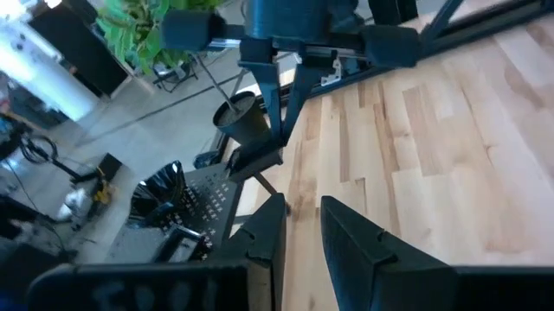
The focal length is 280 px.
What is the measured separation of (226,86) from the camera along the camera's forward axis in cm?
318.3

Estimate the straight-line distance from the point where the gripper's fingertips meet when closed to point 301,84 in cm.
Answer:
12.8

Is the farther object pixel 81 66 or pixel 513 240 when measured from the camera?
pixel 81 66

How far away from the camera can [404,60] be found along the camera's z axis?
0.196 m

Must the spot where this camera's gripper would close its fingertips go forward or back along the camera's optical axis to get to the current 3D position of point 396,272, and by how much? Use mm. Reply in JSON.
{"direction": "back", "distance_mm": 57}

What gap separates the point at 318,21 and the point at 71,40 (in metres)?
5.825

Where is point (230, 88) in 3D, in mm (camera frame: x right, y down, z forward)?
(-538, -770, 3096)

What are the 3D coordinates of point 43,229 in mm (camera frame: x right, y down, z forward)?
(-2445, 741, 2874)

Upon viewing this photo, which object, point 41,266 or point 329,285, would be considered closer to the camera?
point 329,285

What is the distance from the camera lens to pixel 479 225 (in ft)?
1.118

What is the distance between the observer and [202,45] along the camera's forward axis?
197 millimetres

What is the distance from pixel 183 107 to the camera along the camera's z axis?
344.7 centimetres

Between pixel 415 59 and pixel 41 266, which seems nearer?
pixel 415 59

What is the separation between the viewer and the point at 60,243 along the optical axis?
2709 mm

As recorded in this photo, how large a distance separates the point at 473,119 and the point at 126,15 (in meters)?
0.552

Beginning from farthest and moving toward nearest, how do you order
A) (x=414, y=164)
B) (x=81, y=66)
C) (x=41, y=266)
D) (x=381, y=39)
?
(x=81, y=66) → (x=41, y=266) → (x=414, y=164) → (x=381, y=39)

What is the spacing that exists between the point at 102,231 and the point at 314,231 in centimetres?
267.9

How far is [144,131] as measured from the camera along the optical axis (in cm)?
358.2

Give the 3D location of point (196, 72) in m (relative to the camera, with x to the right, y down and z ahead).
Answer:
(-1.223, -1.251, 4.100)

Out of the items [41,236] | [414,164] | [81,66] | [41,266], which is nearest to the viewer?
[414,164]

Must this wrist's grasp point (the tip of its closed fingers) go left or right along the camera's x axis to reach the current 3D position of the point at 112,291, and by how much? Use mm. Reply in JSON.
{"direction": "left", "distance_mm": 32}

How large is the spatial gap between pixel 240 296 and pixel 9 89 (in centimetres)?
624.2

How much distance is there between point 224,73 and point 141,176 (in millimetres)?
1573

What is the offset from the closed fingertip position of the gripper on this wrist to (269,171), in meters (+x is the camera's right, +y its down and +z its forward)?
(-0.031, 0.010, 0.490)

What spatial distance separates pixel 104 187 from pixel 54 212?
2.118 feet

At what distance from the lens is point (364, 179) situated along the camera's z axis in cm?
46.8

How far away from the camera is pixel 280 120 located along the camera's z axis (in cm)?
23.9
